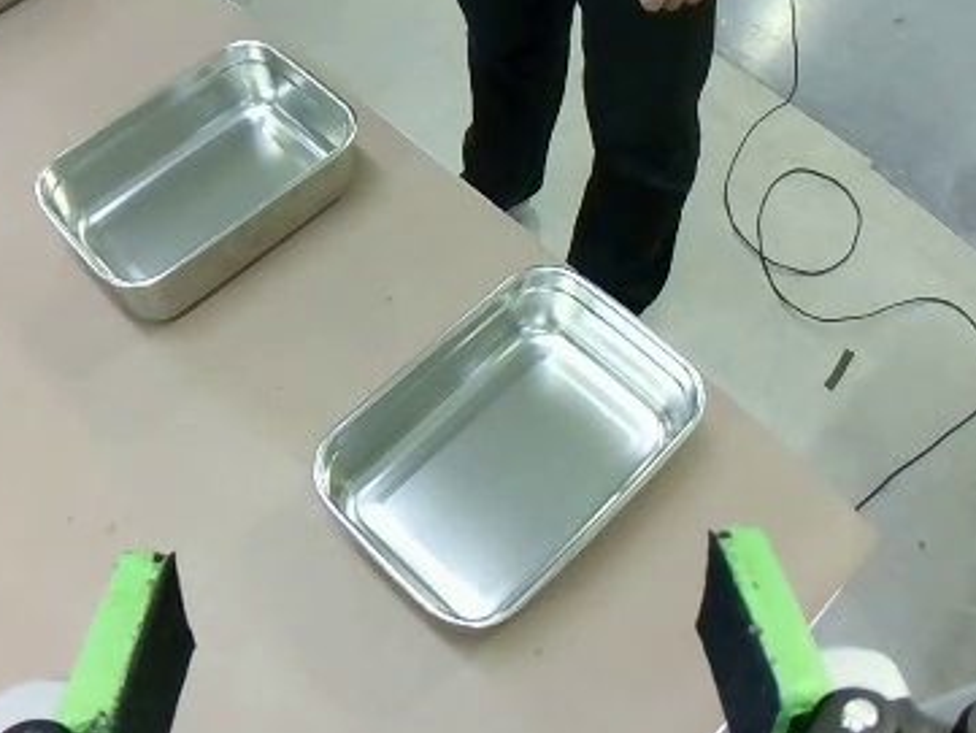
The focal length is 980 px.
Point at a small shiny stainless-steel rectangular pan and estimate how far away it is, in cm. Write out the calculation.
Pixel: (185, 190)
Edge pixels: (84, 259), (328, 90)
Size in the image = √((328 − 84)² + (259 − 90)²) = 297 px
Real size ≈ 19.3 cm
Depth = focal length × real size / size in the image = 980 × 19.3 / 297 = 63.7 cm
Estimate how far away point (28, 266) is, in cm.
61.4
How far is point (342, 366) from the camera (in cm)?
56.4
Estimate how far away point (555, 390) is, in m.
0.550
